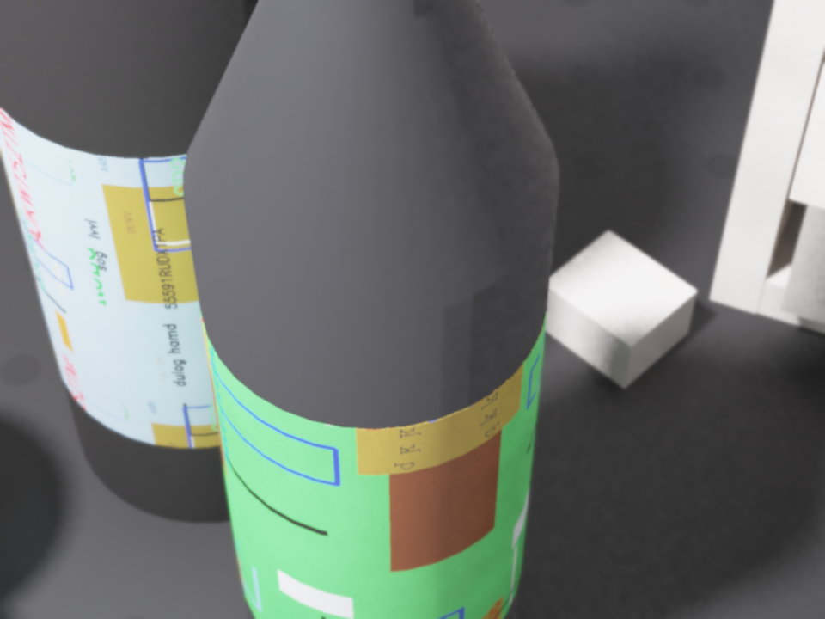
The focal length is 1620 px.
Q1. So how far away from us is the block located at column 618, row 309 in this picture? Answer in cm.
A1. 51.9

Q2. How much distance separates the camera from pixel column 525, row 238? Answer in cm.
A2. 31.2

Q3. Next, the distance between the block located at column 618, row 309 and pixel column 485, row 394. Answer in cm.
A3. 19.1

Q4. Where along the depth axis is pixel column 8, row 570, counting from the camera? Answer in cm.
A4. 48.2

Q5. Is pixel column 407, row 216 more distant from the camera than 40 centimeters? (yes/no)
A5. no

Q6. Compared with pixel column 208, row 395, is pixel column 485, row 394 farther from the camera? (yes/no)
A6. no

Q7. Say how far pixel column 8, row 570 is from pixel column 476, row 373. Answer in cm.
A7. 21.4

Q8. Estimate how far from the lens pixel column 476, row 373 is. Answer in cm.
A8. 32.7

